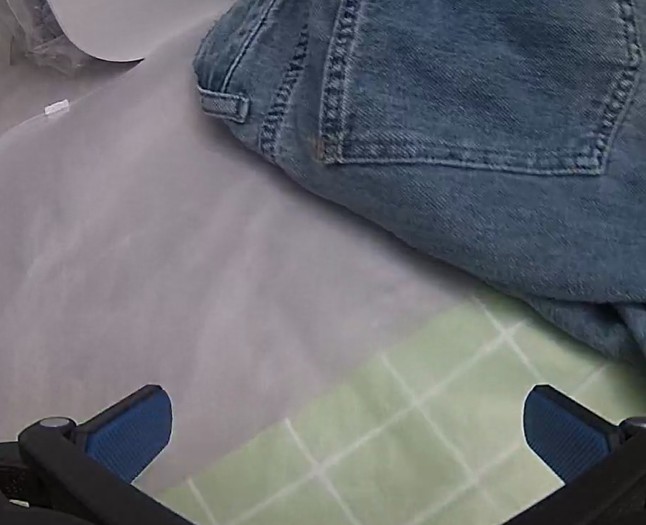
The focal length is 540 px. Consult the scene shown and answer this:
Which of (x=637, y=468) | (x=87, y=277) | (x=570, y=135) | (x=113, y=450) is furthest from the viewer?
(x=87, y=277)

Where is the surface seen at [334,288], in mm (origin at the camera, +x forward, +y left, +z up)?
(226, -5, -11)

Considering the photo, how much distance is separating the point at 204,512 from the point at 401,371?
9.7 cm

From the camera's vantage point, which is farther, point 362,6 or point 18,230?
point 18,230

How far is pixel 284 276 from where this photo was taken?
230 mm

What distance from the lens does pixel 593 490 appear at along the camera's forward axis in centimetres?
6.8

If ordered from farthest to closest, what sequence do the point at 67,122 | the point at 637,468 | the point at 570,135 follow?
the point at 67,122
the point at 570,135
the point at 637,468

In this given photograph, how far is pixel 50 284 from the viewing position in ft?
0.781

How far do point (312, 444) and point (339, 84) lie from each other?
0.477ft

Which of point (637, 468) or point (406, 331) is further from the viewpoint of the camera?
point (406, 331)

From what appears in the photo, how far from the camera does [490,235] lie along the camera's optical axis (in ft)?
0.662

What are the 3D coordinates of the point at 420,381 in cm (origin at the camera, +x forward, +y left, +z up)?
(20.7, -3.9, -4.7)

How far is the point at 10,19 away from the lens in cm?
30.3

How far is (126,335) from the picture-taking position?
0.225m

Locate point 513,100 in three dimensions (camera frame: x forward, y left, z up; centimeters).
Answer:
(20.5, -7.8, 6.7)

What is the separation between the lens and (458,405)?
20.1cm

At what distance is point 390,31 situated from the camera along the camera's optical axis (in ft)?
0.690

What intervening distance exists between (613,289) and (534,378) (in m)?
0.048

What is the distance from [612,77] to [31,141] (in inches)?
12.02

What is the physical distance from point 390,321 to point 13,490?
16.3cm

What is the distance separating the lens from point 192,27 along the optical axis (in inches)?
11.71

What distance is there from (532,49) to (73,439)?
21.5 centimetres

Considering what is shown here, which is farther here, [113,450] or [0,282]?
[0,282]
